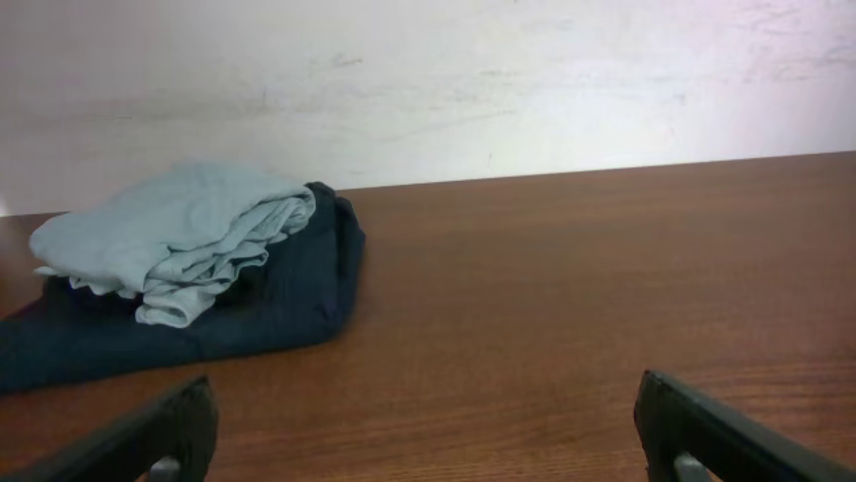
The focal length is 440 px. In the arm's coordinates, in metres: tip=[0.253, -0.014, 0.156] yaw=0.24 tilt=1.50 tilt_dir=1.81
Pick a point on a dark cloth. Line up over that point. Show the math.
Dark cloth: pixel (72, 339)
Going straight down, the gripper lands: below the picture
Offset right in the picture: about -0.264 m
Offset up in the picture: about 0.170 m
Picture right, in the arm's axes = (cos(yaw), sin(yaw)) = (cos(0.24), sin(0.24)) = (0.971, 0.238)
Picture up, in the arm's axes = (-sin(yaw), cos(yaw)) = (-0.238, 0.971)
Move = offset right * picture right + offset up * picture up = -0.264 * (0.971, 0.238) + 0.170 * (-0.238, 0.971) = (-0.297, 0.102) m
New position = tip + move = (0.253, -0.014) + (-0.297, 0.102) = (-0.044, 0.088) m
Distance to move = sqrt((-0.297)^2 + 0.102^2) = 0.314 m
Lined up already (within 0.02 m)? 0.314 >= 0.02, so no
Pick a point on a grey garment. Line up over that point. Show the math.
Grey garment: pixel (165, 243)
Going straight down, the gripper lands: below the picture
Offset right in the picture: about -0.200 m
Offset up in the picture: about 0.214 m
Picture right, in the arm's axes = (cos(yaw), sin(yaw)) = (cos(0.24), sin(0.24)) = (0.971, 0.238)
Picture up, in the arm's axes = (-sin(yaw), cos(yaw)) = (-0.238, 0.971)
Move = offset right * picture right + offset up * picture up = -0.200 * (0.971, 0.238) + 0.214 * (-0.238, 0.971) = (-0.245, 0.160) m
New position = tip + move = (0.253, -0.014) + (-0.245, 0.160) = (0.008, 0.146) m
Distance to move = sqrt((-0.245)^2 + 0.160^2) = 0.293 m
Lined up already (within 0.02 m)? 0.293 >= 0.02, so no
